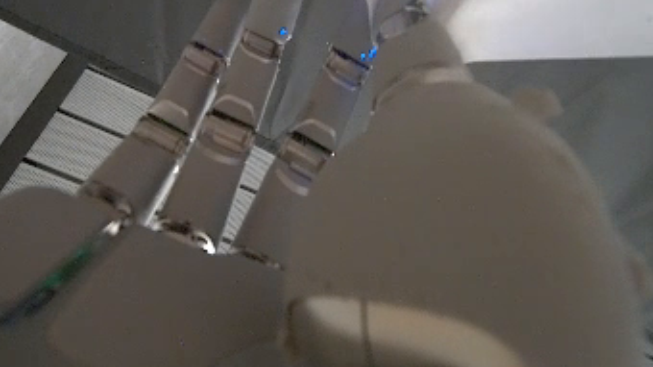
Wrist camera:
Checking: how far is the surface at 627,77 from my camera right now?
1. 39.8 inches
2. 78.5 inches
3. 155.2 inches
4. 20.1 inches
4

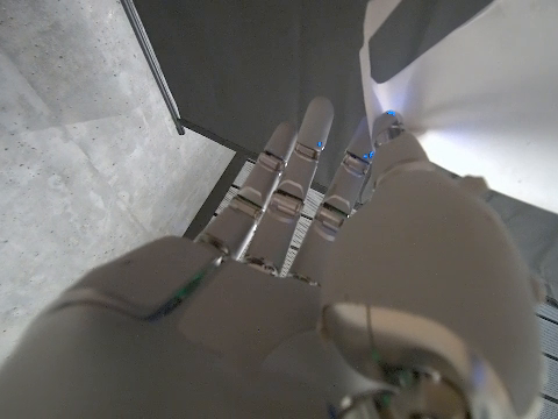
Checking: how far is the surface at 213,127 from my camera right now?
1. 18.1 inches
2. 31.9 inches
2

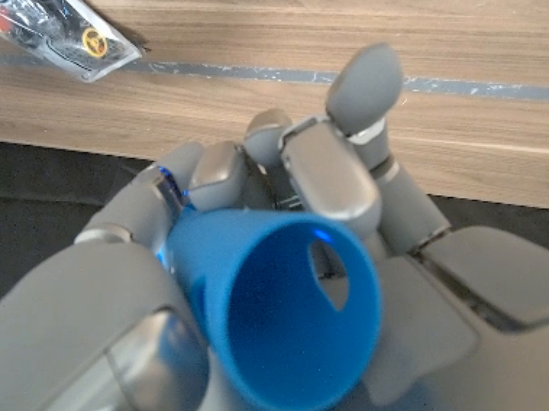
Checking: how far is the surface at 136,3 from my camera right now?
1. 10.9 inches
2. 7.5 inches
1

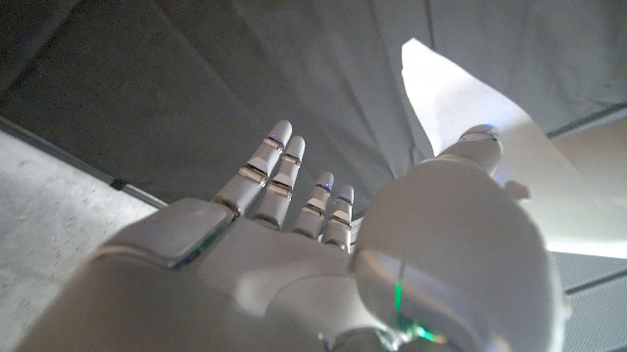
Checking: how far is the surface at 92,150 from my camera right now?
1. 31.3 inches
2. 18.8 inches
2

